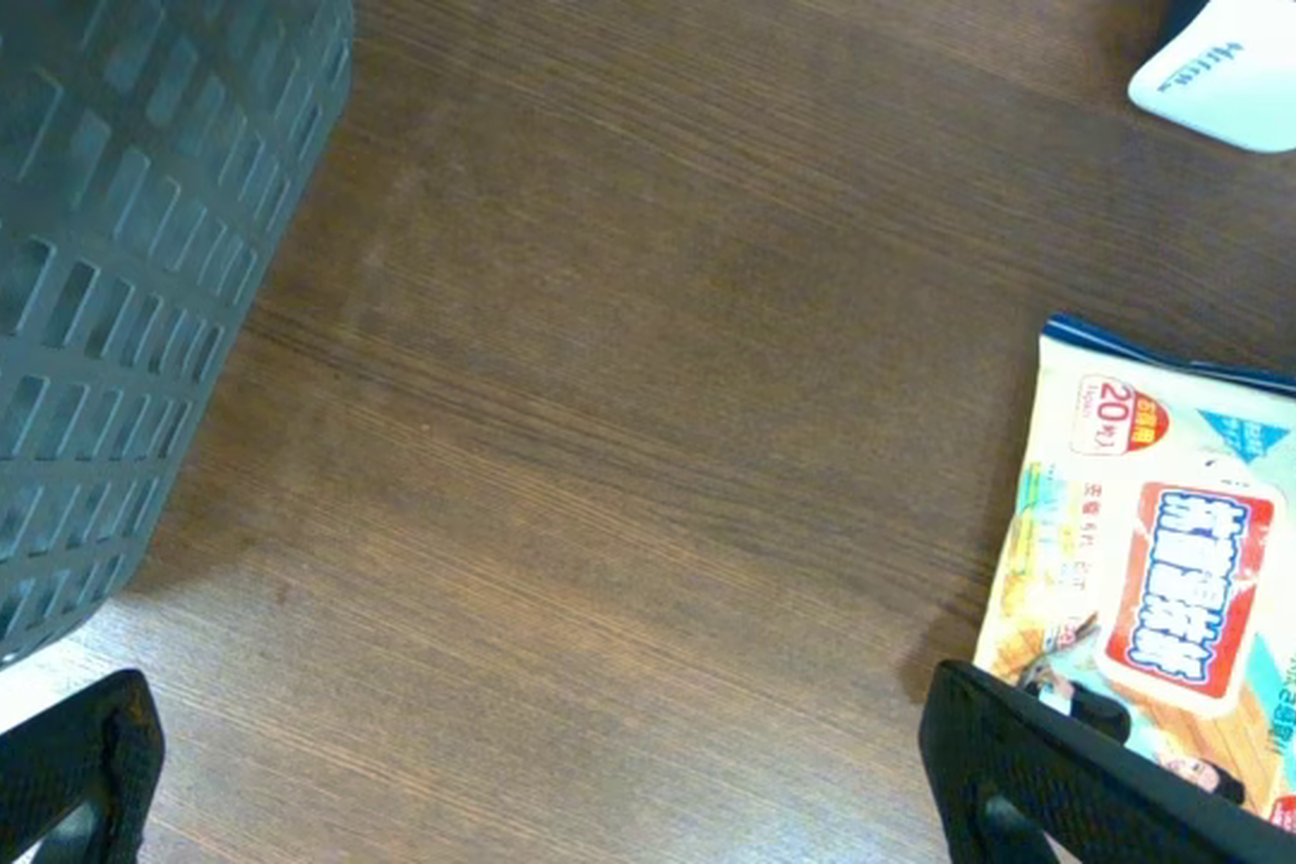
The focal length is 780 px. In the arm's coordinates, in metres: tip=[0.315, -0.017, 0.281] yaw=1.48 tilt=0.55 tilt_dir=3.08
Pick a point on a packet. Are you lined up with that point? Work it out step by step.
Packet: pixel (1150, 610)
Spot straight below the gripper: (548, 557)
Error right in the image: about 0.279 m
Error up in the image: about -0.020 m
Image right, in the arm's axes = (cos(yaw), sin(yaw)) = (cos(1.48), sin(1.48)) = (0.091, 0.996)
Image up, in the arm's axes = (-sin(yaw), cos(yaw)) = (-0.996, 0.091)
Move = error right * image right + error up * image up = 0.279 * (0.091, 0.996) + (-0.020) * (-0.996, 0.091) = (0.045, 0.276) m
Target = tip + move = (0.315, -0.017) + (0.045, 0.276) = (0.360, 0.259) m
Length of the move = sqrt(0.045^2 + 0.276^2) = 0.280 m
Lined up (within 0.02 m)? 0.280 >= 0.02, so no
